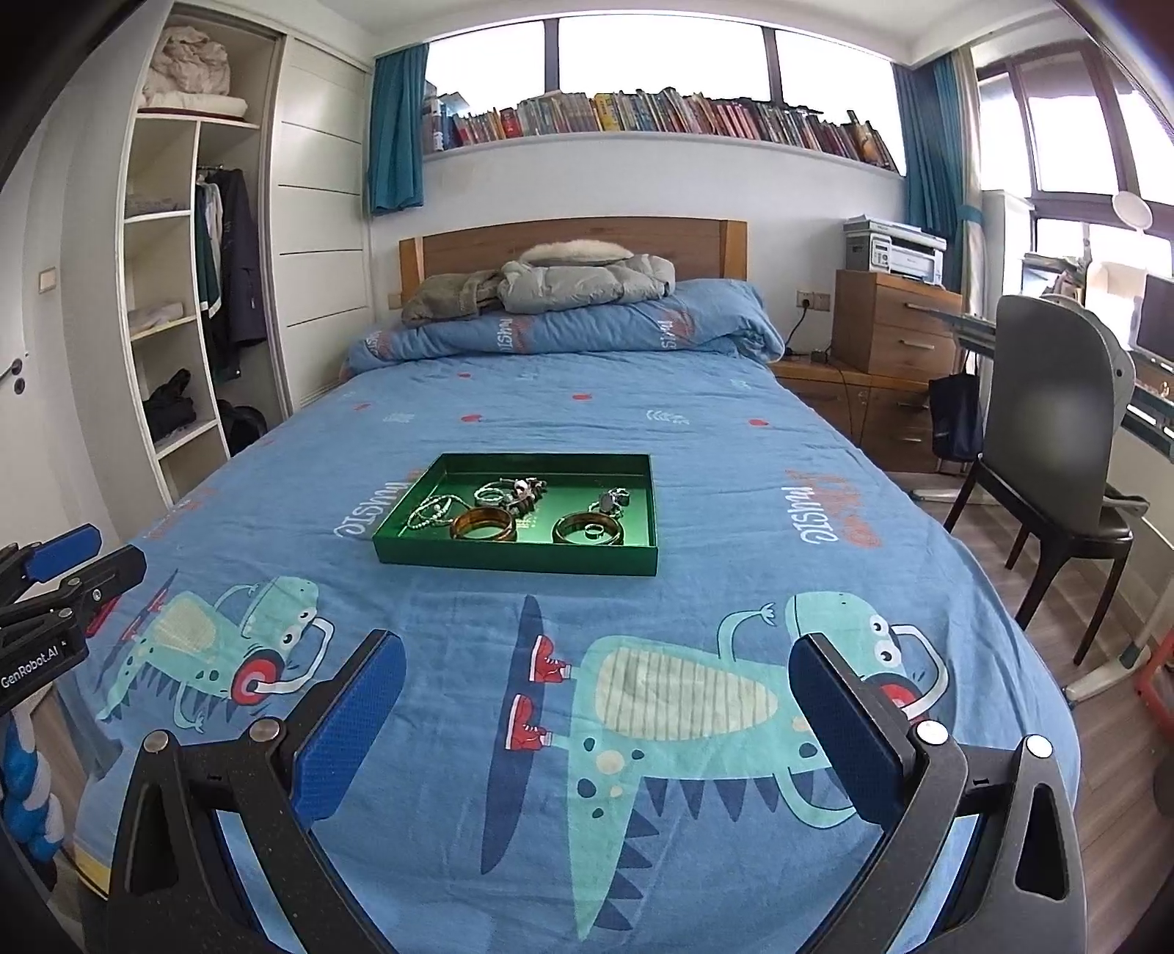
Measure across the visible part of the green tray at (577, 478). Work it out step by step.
Physical span ~ 31.4 cm
Edges: (391, 511), (653, 515)
Span in the image = sqrt((653 - 391)**2 + (515 - 511)**2) = 262 px
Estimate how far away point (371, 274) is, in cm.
186.8
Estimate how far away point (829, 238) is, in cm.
164.1
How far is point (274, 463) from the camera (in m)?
0.74
